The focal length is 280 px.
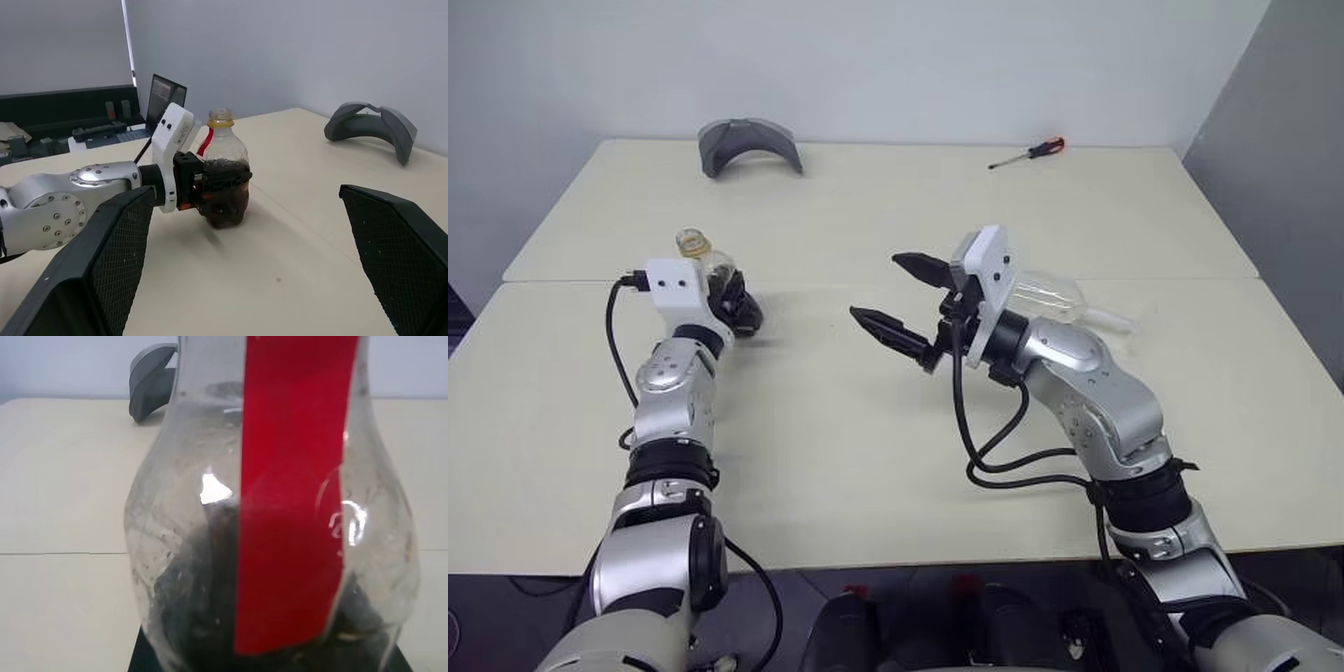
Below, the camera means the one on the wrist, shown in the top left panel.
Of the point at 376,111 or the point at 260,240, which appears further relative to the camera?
the point at 376,111

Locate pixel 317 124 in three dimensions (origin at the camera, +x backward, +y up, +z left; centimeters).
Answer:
(-70.0, 11.1, -25.3)

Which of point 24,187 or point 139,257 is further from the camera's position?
point 24,187

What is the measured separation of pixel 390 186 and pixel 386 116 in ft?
0.428

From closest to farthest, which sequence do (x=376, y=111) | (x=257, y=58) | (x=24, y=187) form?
(x=24, y=187), (x=376, y=111), (x=257, y=58)

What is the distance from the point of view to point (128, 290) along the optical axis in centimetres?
7.4

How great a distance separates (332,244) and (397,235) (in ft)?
0.929

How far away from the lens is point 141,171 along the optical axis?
0.918 ft

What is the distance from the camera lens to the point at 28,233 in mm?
216

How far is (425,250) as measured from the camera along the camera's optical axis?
6.1 centimetres

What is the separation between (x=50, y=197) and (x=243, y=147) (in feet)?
0.683

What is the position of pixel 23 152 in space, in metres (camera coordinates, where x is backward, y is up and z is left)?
(-1.321, 0.078, 0.950)

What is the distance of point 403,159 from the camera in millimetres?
481

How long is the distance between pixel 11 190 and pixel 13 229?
0.107 ft

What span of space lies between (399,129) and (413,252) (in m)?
0.495

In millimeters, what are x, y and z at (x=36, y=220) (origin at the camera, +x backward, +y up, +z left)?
(-216, -41, 145)

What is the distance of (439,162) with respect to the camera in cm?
51.8

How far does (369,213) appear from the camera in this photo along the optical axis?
8.4 centimetres

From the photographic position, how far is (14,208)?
209 mm

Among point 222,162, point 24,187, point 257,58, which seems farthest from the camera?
point 257,58

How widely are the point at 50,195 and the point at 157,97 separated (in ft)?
2.287

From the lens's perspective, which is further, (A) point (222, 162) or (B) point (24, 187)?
(A) point (222, 162)

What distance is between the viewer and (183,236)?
34.0cm
